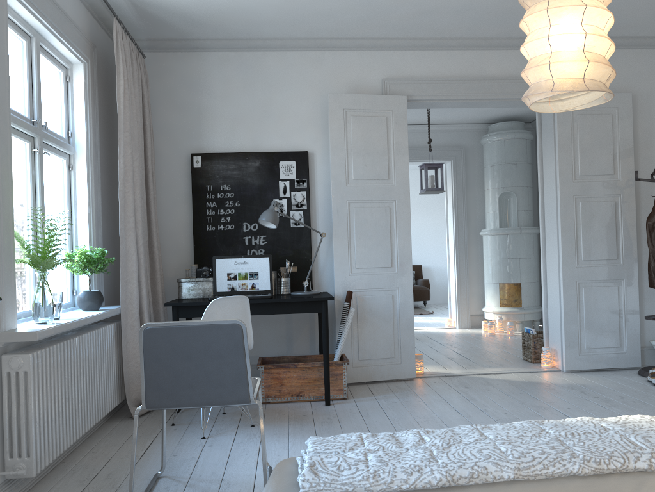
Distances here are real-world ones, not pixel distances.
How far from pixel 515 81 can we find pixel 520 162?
2.73 meters

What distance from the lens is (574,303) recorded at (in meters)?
4.77

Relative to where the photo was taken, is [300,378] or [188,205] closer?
[300,378]

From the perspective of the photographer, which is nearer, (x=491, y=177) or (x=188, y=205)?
(x=188, y=205)

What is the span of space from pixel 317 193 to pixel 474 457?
12.0ft

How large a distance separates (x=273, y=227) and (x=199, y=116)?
119 centimetres

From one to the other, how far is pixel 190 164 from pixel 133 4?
125 centimetres

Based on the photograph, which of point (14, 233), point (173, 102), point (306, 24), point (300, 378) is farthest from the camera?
point (173, 102)

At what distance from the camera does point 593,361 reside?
4778 millimetres

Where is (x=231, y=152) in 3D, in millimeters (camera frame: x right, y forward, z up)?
(-776, 4602, 840)

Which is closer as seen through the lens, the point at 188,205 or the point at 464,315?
the point at 188,205

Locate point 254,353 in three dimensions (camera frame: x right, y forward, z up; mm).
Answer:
(-602, 4661, -795)

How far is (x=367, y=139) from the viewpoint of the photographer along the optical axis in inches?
181

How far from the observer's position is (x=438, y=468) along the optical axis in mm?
1153

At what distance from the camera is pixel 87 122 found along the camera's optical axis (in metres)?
3.73

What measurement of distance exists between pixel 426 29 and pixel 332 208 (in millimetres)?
1603

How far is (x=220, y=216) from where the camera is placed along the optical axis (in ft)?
15.1

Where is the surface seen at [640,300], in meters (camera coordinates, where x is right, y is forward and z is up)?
(2.70, 4.90, -0.38)

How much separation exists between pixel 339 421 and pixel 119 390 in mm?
1490

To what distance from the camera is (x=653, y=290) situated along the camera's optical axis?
16.1ft

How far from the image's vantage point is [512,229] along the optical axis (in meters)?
7.29

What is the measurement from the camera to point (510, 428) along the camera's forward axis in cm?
136

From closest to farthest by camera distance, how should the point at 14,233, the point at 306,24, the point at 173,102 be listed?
the point at 14,233, the point at 306,24, the point at 173,102
